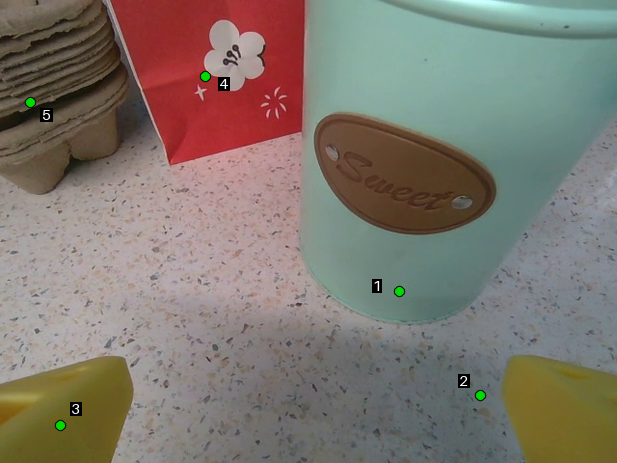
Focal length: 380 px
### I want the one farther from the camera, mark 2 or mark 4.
mark 4

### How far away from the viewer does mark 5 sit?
169 millimeters

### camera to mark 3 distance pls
71 millimeters

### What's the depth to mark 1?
155 millimeters

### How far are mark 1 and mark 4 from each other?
155 millimeters

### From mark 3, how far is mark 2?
153 millimeters

